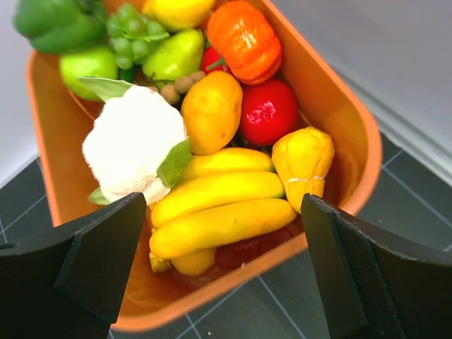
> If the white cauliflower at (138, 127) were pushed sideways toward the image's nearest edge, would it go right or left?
left
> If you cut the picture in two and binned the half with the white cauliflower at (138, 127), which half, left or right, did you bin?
left
